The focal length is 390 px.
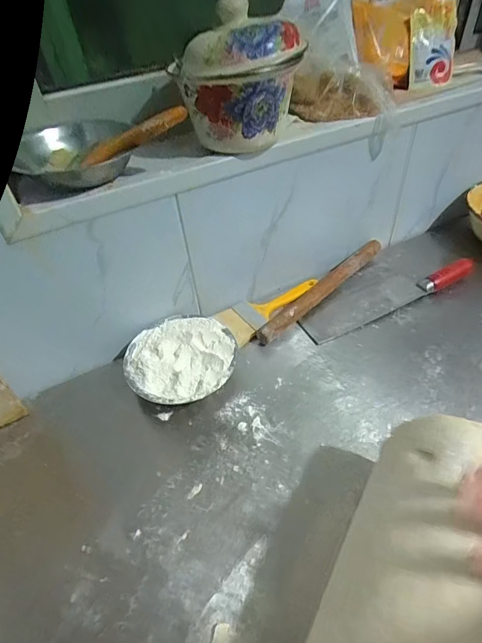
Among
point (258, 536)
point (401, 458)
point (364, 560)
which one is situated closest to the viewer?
point (364, 560)

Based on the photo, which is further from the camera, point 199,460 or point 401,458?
point 199,460

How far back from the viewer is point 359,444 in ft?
1.540

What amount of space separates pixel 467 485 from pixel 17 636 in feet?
1.390

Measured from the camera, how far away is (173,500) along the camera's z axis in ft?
1.441

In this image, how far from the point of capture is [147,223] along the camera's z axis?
499 millimetres

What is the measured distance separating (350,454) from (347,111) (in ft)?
1.475

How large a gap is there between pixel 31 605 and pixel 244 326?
0.416m

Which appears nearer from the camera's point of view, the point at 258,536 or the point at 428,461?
the point at 428,461

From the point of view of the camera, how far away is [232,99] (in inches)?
16.96

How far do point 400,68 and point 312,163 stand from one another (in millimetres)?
193

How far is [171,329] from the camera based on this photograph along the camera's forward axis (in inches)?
22.57

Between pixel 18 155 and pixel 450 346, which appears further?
pixel 450 346

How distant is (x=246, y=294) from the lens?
2.124 feet

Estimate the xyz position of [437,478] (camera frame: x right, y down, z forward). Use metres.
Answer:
(0.155, 0.124, 0.301)

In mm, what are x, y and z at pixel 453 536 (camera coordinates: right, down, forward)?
(146, 148, 261)

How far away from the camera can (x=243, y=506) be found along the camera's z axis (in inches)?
16.90

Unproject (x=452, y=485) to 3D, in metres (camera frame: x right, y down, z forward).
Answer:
(0.160, 0.124, 0.289)

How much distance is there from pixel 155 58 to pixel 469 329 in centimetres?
57.6

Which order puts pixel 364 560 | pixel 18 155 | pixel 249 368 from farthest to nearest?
pixel 249 368 → pixel 18 155 → pixel 364 560

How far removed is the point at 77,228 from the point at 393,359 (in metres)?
0.447

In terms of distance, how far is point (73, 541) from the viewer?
0.418 m

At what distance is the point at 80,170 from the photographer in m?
0.422
